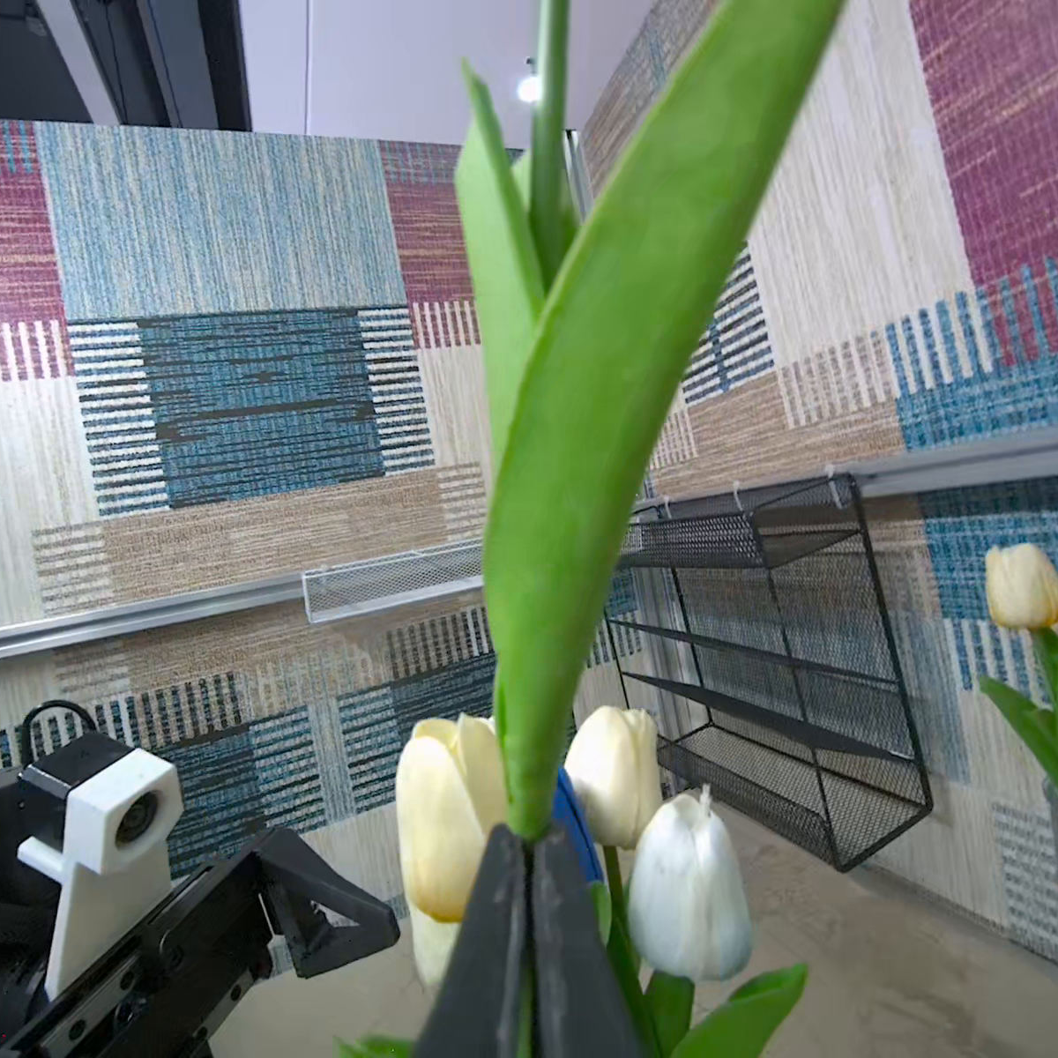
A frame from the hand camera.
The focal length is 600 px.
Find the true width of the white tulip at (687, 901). 3.4 cm
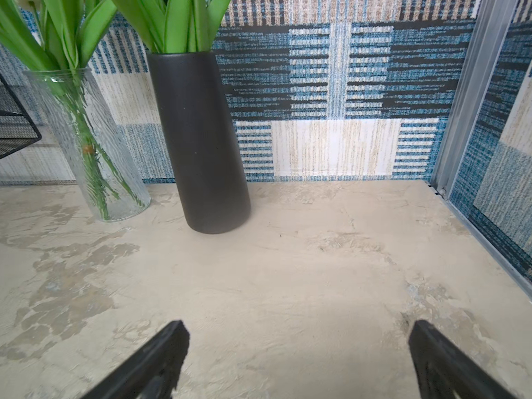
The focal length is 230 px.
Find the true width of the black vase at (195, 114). 8.2 cm
